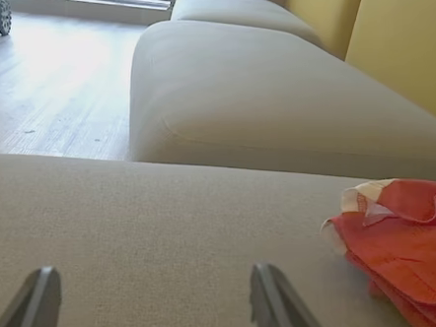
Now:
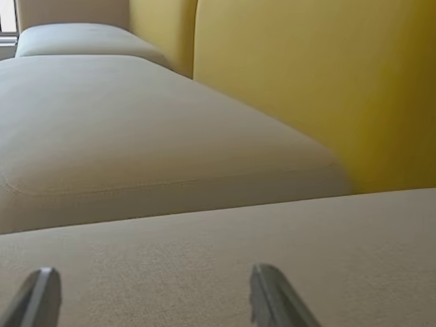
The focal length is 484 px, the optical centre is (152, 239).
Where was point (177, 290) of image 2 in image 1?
[317, 221]
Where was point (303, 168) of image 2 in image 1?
out of view
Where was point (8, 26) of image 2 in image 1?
out of view
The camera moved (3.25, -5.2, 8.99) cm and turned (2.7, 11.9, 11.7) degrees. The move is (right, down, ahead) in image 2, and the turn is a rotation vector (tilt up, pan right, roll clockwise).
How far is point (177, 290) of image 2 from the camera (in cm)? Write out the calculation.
In image 1: (317, 221)
Lens distortion: small
Without the rotation = (317, 221) rotated by (-2.7, -11.9, -11.7) degrees = (207, 222)
Disparity in y = 222 − 290 = -68 px
Pixels from centre = 222 − 239 = -17 px
Depth = (focal length × move down − pixels from centre × move ahead) / disparity = (484 × (-5.2) − (-17) × 8.99) / (-68) = (-2516.8 − (-152.83)) / (-68) = -2363.97 / (-68) = 34.8 cm
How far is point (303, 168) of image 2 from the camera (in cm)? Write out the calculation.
In image 1: out of view, so can't triangulate
Estimated depth ≈ 76.7 cm
